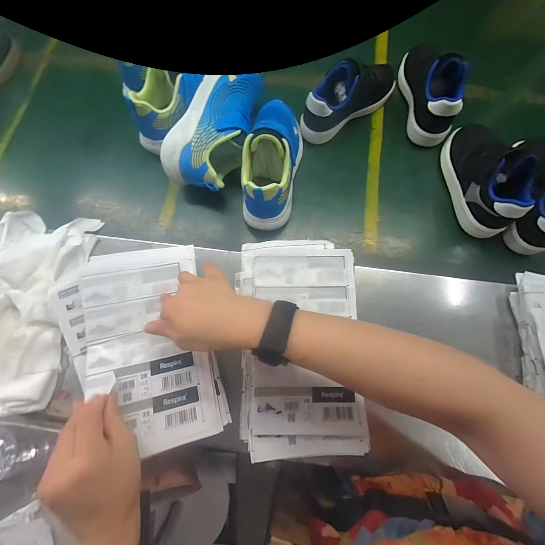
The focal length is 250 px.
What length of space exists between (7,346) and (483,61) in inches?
35.80

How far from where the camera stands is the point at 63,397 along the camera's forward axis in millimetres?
344

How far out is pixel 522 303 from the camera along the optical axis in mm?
339

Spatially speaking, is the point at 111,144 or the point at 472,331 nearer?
the point at 472,331

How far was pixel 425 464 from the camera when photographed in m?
0.326

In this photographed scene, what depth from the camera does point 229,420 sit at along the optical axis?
30.7 cm

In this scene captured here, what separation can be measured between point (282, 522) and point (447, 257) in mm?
561

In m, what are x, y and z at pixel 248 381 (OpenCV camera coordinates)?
(-0.031, 0.142, 0.324)

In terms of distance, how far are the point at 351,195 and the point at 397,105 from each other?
21.5cm

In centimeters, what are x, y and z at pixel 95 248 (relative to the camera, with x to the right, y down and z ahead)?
(-27.5, -3.7, 38.8)

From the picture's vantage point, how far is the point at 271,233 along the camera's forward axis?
0.426m

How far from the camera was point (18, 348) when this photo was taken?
335mm

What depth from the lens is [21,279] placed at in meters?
0.352

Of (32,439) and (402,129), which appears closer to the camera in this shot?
(32,439)

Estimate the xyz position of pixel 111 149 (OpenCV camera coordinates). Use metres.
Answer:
(-0.302, -0.230, 0.468)

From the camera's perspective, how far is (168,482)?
1.259ft

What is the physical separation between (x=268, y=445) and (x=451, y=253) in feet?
1.285

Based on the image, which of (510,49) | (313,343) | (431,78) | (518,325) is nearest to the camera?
(313,343)

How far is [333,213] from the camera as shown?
0.431 meters

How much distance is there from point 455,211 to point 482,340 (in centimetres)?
20.7

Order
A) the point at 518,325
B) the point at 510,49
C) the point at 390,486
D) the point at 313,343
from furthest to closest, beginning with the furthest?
the point at 510,49
the point at 518,325
the point at 390,486
the point at 313,343

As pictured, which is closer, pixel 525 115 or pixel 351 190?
pixel 351 190

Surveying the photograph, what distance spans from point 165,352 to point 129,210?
0.871ft
